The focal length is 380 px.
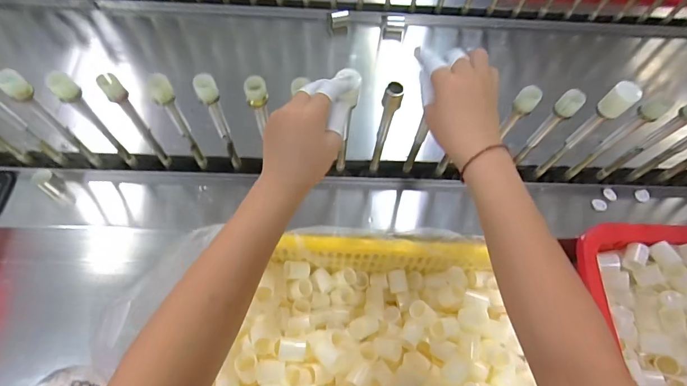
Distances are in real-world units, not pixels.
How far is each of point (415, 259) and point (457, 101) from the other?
26.8 cm

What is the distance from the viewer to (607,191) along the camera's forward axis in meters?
0.59

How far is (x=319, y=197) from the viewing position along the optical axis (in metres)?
0.57

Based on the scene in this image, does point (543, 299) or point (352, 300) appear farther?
point (352, 300)

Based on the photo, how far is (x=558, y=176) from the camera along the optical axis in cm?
60.1

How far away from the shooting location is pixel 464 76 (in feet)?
1.22

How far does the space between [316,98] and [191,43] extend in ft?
1.88

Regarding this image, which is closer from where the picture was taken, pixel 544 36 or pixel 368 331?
pixel 368 331

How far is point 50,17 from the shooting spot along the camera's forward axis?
75.7 centimetres

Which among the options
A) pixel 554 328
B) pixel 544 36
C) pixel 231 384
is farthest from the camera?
pixel 544 36

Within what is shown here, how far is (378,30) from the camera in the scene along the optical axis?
71.3 cm

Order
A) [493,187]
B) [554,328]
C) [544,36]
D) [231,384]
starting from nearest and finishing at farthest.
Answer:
[554,328] < [493,187] < [231,384] < [544,36]

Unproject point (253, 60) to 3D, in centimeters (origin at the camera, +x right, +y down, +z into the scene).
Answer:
(-19.4, -28.7, 81.7)

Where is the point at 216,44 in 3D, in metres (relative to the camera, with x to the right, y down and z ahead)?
(-0.263, -0.308, 0.779)

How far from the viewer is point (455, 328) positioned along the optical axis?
523mm

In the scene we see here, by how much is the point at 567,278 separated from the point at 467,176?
121 mm

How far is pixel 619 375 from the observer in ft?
0.88

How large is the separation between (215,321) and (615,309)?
1.841ft

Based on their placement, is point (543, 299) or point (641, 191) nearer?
point (543, 299)

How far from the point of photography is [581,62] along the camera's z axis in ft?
2.70

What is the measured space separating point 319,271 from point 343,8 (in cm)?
48.9

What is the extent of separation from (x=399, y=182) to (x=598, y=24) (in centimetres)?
53.5

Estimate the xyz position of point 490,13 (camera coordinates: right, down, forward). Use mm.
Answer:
(277, -340, 711)
